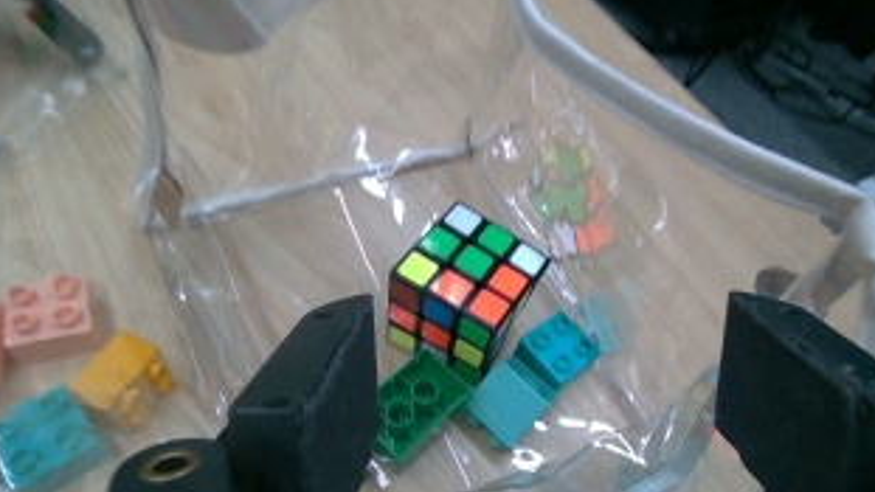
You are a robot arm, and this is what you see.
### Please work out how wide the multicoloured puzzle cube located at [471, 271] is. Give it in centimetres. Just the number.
5.6

